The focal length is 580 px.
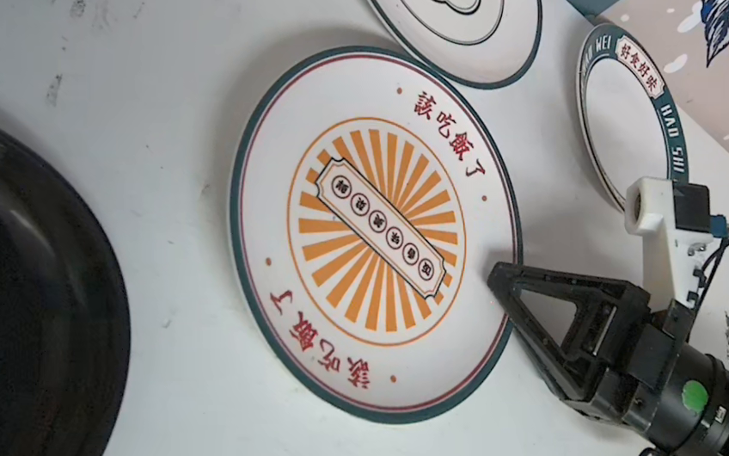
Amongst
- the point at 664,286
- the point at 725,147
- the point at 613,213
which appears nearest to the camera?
the point at 664,286

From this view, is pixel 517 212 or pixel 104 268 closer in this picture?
pixel 104 268

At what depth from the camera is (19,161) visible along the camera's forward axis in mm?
219

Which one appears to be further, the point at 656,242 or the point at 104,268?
the point at 656,242

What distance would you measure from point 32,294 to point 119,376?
0.036m

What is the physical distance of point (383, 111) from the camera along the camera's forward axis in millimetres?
324

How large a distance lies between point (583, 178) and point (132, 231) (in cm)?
32.0

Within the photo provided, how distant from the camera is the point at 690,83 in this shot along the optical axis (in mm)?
561

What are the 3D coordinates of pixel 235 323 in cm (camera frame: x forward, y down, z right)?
(26.8, 3.6, -5.0)

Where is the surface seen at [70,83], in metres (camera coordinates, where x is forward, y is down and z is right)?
(0.248, -0.053, -0.107)

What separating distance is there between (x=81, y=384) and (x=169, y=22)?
0.464ft

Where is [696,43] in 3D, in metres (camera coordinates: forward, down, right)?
(0.510, -0.172, 0.331)

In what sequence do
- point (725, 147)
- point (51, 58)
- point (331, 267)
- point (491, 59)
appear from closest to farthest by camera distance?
point (51, 58) < point (331, 267) < point (491, 59) < point (725, 147)

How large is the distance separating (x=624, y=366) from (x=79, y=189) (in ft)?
0.841

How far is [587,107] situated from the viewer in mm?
449

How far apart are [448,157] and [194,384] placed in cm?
17.5

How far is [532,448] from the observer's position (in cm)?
35.0

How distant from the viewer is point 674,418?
0.942 feet

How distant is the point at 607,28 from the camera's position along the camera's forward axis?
47.0cm

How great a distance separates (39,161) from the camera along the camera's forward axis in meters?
0.222

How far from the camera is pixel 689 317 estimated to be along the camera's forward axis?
0.938ft

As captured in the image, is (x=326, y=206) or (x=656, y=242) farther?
(x=656, y=242)

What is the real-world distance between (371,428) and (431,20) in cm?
22.5
